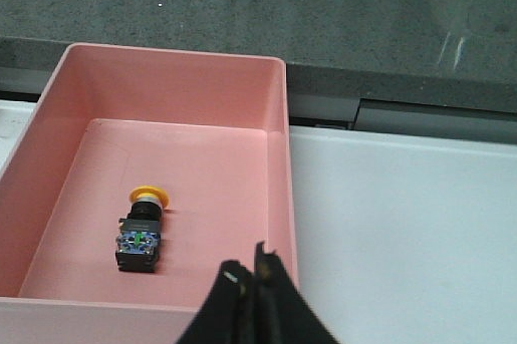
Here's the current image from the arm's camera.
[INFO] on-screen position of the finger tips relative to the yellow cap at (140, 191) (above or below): below
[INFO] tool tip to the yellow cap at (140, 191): 15 inches
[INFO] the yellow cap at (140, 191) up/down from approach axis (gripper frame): down by 5 inches
